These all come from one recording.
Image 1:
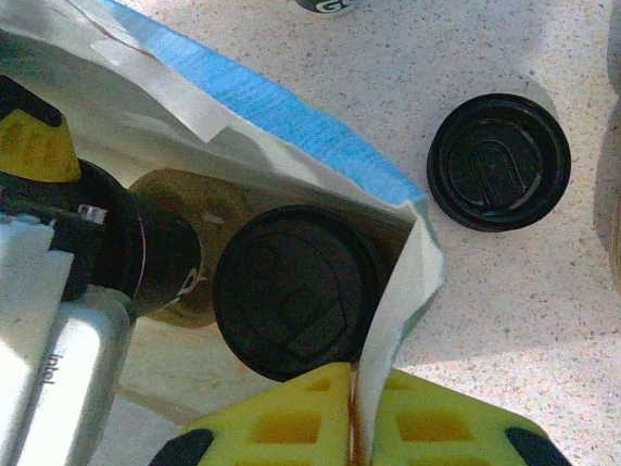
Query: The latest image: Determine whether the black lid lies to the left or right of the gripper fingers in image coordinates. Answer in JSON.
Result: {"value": "right"}
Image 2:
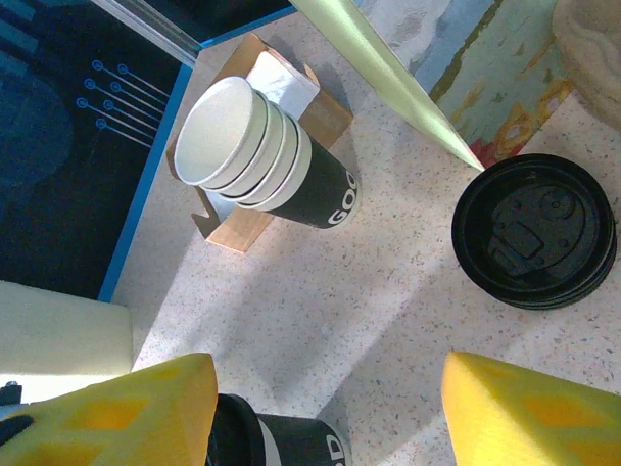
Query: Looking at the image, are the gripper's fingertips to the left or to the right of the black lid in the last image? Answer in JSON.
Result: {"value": "left"}
